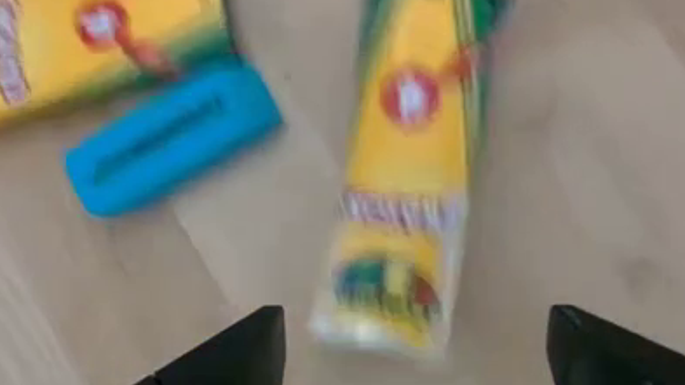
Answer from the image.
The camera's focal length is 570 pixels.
### What's the distance to the yellow crayon box at (32, 47) from the camera position? No need to be exact. Reply in plain English.
The yellow crayon box at (32, 47) is at a depth of 16 cm.

### How much approach distance remains between the fingertips and the blue eraser at (213, 114)? No need to be exact. Reply in plain English.
In the gripper's forward direction, the gap from the tips to the blue eraser at (213, 114) measures 6 cm.

### How far should you strafe to line up with the blue eraser at (213, 114)? No need to be exact. Reply in plain English.
The horizontal offset in the image from the tool tip to the blue eraser at (213, 114) is 5 cm left.

### Give the lateral move that would center the gripper on the yellow crayon box at (32, 47). No need to be exact. Reply in plain English.
The lateral move that lines the hand up with the yellow crayon box at (32, 47) is 10 cm left.

